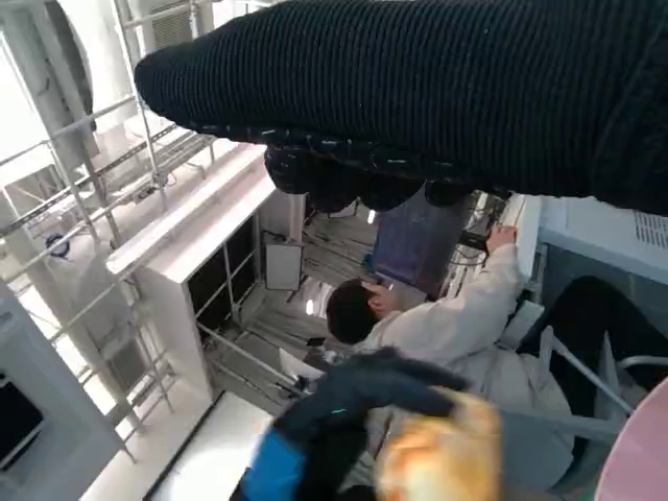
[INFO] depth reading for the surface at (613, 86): 6 cm
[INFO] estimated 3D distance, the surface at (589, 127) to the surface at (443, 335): 100 cm
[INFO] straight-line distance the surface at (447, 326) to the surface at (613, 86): 100 cm
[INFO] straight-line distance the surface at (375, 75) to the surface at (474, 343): 102 cm
